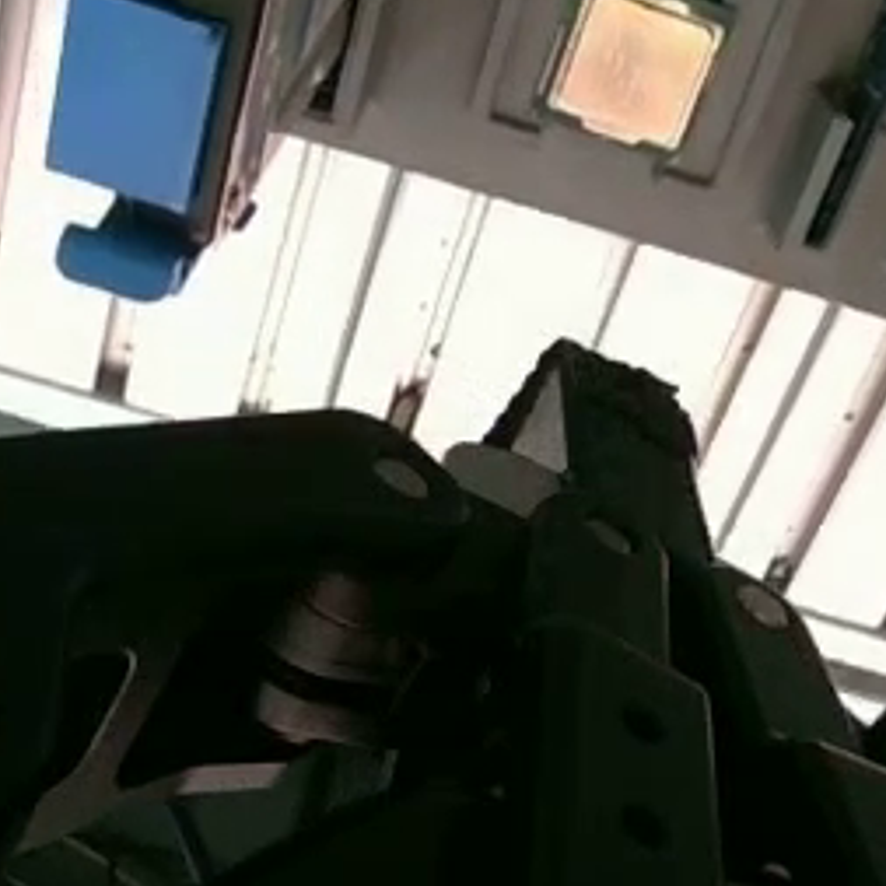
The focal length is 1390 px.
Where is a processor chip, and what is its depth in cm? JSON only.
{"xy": [639, 43], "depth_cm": 31.4}
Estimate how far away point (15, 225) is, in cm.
36.5
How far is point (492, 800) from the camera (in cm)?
9.2
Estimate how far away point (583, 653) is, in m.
0.100
